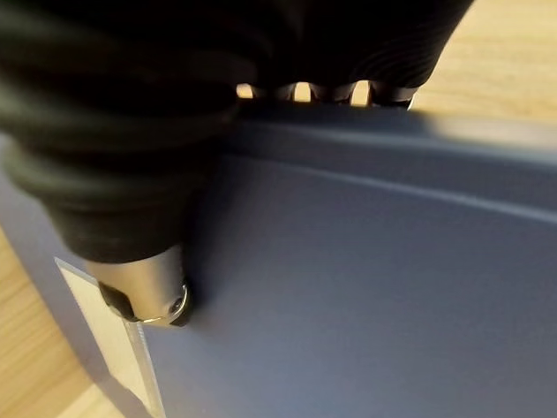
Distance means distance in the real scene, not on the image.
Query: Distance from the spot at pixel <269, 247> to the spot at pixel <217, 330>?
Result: About 0.047 m apart.
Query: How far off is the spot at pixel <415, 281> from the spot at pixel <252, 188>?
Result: I'd say 0.043 m.
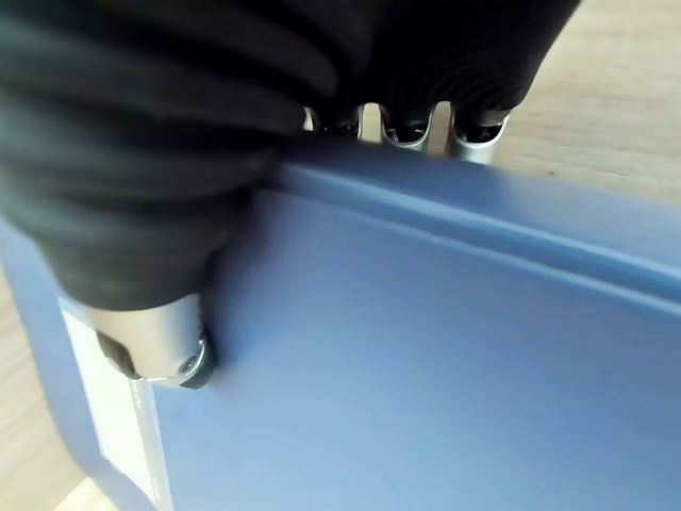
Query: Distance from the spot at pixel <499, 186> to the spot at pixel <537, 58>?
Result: About 0.031 m apart.
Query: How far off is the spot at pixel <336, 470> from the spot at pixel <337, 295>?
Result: I'd say 0.053 m.
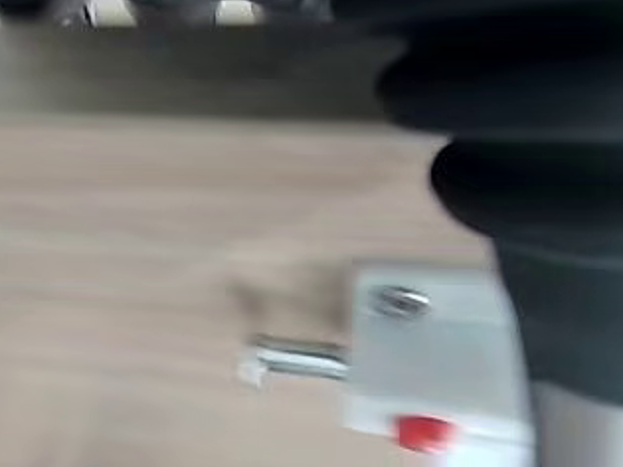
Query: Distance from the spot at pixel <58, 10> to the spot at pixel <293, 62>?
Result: About 0.039 m apart.
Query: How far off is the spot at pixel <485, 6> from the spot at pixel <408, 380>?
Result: I'd say 0.082 m.
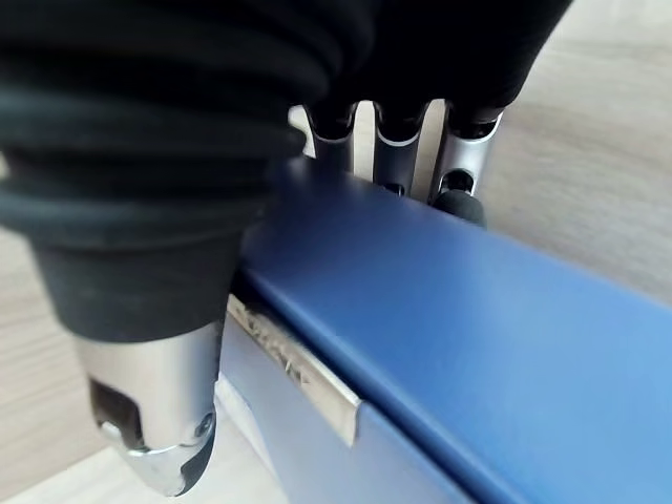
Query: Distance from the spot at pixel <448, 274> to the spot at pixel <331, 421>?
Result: About 0.046 m apart.
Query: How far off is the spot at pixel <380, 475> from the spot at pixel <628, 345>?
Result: I'd say 0.059 m.
